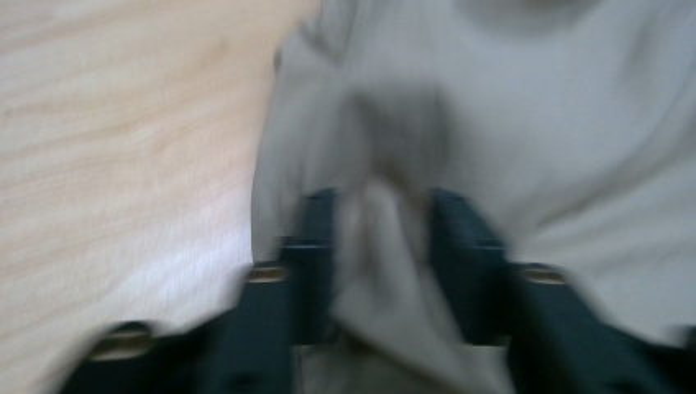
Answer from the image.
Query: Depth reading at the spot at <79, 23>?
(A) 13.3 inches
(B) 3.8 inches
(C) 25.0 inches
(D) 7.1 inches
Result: D
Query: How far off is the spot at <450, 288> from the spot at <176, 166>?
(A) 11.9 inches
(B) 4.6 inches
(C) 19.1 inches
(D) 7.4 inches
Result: B
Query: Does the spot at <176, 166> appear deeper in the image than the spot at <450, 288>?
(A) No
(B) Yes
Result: B
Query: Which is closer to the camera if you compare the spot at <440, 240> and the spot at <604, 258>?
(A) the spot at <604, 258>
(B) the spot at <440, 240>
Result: B
